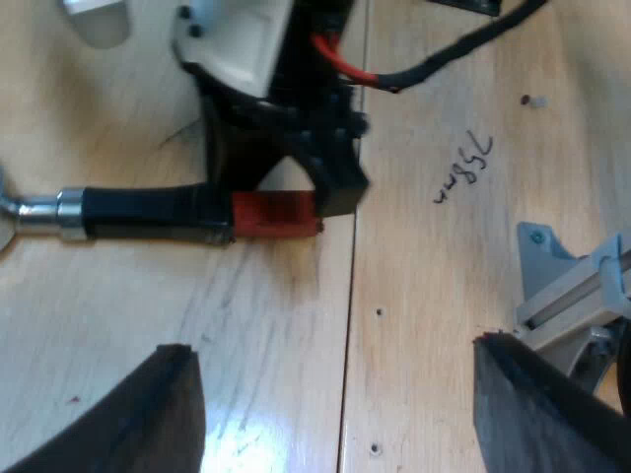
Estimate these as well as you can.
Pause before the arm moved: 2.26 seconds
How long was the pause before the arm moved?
The pause lasted 2.26 seconds.

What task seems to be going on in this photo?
A robot seems to be handling or reaching for a tool on a wooden surface.

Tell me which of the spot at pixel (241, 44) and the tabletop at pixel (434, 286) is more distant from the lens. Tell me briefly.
Farther: the tabletop

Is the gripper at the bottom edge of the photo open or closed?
The gripper is open, with its two dark fingers spread well apart.

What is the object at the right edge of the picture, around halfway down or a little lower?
It is a grey metal bar or bracket assembly.

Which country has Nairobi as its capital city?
Nairobi is the capital of Kenya.

